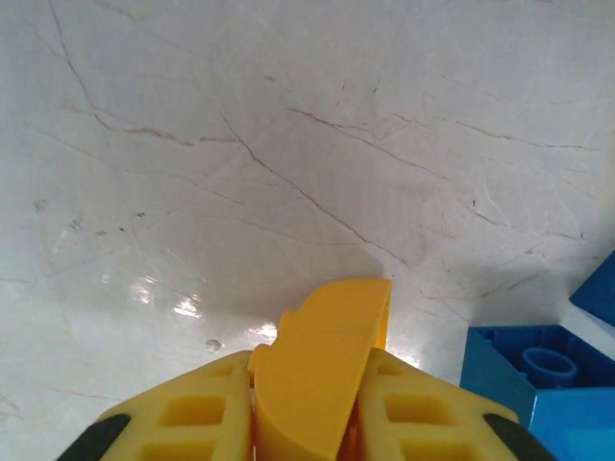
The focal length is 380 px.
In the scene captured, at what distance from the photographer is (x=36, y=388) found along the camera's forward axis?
11.2 cm

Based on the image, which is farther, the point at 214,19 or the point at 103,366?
the point at 103,366

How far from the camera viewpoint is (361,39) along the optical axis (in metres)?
0.095

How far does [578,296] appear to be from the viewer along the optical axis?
118mm

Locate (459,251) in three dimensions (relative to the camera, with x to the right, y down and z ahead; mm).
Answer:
(47, 6, 112)

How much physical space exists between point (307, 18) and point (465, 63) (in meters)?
0.043

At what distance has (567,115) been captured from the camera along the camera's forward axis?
0.342 feet

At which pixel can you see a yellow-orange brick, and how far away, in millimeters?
[327, 335], 83 millimeters

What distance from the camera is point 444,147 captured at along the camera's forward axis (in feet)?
0.341

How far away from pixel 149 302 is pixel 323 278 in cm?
5.1

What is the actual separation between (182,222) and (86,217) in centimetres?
2.5

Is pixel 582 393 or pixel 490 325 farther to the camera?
pixel 490 325

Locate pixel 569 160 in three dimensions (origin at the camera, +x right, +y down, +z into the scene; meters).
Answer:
(0.077, -0.020, 0.108)

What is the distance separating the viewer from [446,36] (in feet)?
0.317

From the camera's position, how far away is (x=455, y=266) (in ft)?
0.371

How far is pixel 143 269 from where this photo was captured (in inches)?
4.16
